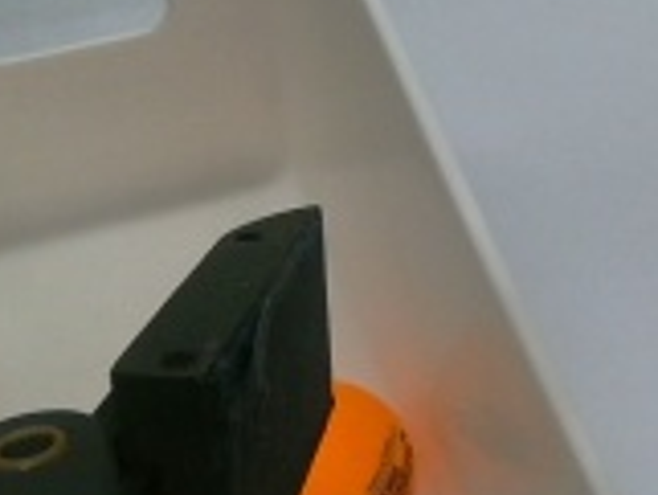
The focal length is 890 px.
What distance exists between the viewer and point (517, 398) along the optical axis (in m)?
0.139

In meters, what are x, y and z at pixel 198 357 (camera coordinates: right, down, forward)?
(-0.010, 0.009, 0.074)

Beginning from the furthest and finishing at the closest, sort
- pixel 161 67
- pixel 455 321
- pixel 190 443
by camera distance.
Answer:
pixel 161 67 → pixel 455 321 → pixel 190 443

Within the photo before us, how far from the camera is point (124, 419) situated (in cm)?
7.4

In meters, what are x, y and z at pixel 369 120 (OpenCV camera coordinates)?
(0.008, -0.024, 0.172)

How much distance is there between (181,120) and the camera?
0.732 ft

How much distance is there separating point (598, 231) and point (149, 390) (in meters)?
0.199

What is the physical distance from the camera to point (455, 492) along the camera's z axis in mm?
192

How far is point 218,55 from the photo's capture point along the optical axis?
210 mm

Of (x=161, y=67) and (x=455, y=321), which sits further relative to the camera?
(x=161, y=67)

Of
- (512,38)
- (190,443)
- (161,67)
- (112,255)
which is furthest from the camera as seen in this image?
(512,38)

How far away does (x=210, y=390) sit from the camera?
0.235 feet

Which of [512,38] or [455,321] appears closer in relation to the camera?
[455,321]

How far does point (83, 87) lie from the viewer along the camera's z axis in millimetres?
208

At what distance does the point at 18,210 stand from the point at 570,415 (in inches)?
6.02

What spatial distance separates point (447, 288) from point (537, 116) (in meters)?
0.129

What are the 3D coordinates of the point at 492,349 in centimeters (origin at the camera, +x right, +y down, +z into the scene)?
(2.7, 1.7, 14.2)

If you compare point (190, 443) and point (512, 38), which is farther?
point (512, 38)

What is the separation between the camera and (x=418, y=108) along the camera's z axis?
144 millimetres

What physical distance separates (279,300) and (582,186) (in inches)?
7.42

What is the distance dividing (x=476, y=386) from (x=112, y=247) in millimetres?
116

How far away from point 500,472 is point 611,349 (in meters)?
0.086

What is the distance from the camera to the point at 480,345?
0.147 meters
